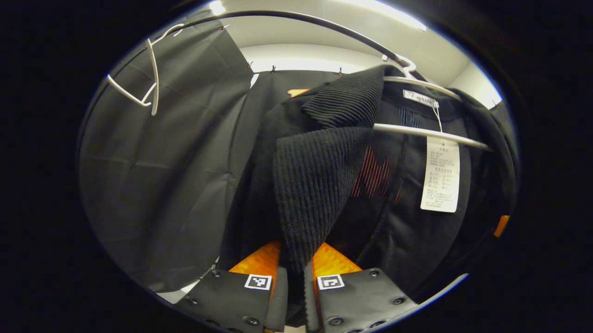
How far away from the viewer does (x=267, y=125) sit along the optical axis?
170mm

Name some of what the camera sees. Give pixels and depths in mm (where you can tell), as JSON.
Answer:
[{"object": "black rail", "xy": [297, 17]}, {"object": "spare hanger", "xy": [155, 80]}, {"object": "white hanger", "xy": [431, 134]}, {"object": "black ribbed jacket", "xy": [319, 185], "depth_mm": 93}]

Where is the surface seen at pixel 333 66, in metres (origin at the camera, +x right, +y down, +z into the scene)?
(0.350, -1.066, 1.044)

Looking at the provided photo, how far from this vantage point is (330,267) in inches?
2.90

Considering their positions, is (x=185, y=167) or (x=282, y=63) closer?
(x=185, y=167)

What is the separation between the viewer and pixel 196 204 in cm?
64.9

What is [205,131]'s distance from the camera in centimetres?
68.7

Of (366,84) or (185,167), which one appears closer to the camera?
(366,84)

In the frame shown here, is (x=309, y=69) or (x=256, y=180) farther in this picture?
(x=309, y=69)

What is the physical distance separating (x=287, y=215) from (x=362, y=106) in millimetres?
114

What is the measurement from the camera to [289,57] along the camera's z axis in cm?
104.0

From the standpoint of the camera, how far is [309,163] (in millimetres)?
93

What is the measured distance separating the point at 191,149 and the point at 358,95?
770mm

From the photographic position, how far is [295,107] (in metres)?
0.17

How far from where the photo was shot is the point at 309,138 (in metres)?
0.10

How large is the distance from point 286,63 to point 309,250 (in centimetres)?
150.2

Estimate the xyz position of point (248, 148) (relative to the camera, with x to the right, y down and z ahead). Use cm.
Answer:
(-29.5, -13.1, 87.6)

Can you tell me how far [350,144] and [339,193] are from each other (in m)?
0.04
